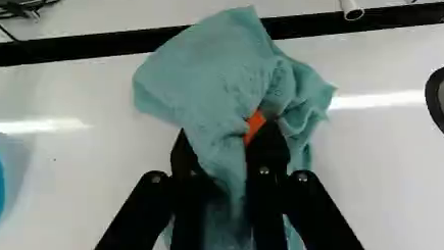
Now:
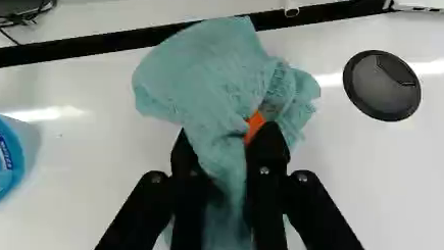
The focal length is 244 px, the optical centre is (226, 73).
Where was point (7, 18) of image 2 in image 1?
[5, 9]
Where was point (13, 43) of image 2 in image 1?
[10, 38]
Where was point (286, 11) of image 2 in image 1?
[346, 13]
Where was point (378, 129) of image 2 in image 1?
out of view
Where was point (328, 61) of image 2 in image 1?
[401, 76]
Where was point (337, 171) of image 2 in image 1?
[433, 229]
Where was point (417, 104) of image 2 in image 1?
out of view
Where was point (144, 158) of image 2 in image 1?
hidden
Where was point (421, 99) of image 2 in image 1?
out of view
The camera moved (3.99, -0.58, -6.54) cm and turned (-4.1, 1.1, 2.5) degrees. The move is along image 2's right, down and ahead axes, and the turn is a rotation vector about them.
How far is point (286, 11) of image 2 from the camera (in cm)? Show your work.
Match in image 1: (346, 13)
Lens distortion: small
Corrected for the turn = (346, 13) rotated by (4.1, -1.1, -2.5) degrees = (340, -10)
Disparity in x = 340 - 286 = 54 px
Pixels from centre = 340 - 226 = 114 px
Depth = (focal length · move right - pixels from centre · move ahead) / disparity = (244 · 3.99 - 114 · (-6.54)) / 54 = (973.56 - (-745.56)) / 54 = 1719.12 / 54 = 31.8 cm
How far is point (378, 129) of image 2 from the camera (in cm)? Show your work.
Match in image 1: out of view, so can't triangulate
Estimated depth ≈ 27.1 cm
